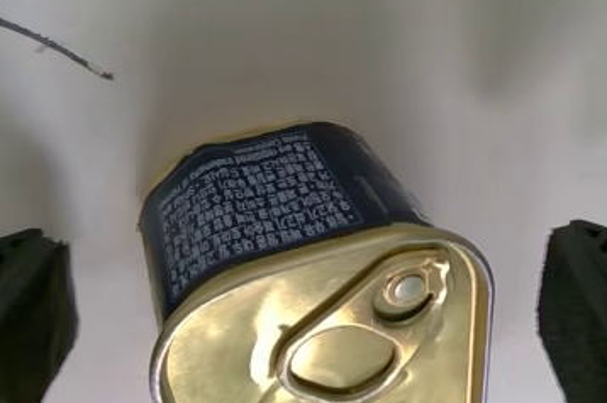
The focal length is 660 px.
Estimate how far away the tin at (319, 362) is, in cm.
10.7
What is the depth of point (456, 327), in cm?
10.8
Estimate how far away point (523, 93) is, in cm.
14.6
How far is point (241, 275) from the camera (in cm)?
9.3
